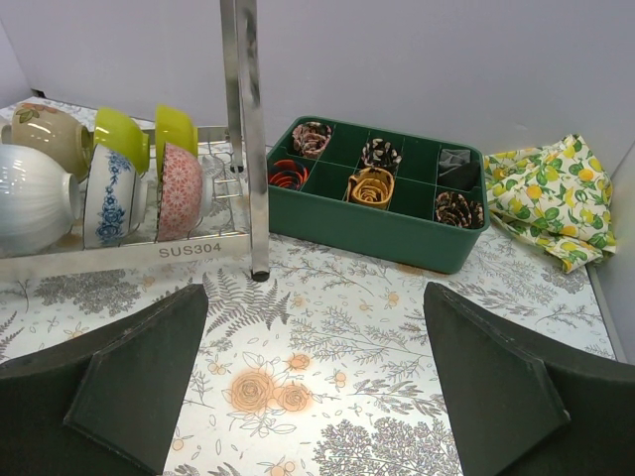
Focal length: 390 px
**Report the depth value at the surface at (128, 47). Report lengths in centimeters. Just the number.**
74.3

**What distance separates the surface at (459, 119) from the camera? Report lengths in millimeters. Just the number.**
664

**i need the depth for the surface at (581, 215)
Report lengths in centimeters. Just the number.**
56.7

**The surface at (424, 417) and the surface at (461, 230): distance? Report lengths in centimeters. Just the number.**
21.2

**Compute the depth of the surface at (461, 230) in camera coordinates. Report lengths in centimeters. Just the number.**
45.5

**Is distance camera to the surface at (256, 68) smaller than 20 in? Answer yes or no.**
Yes

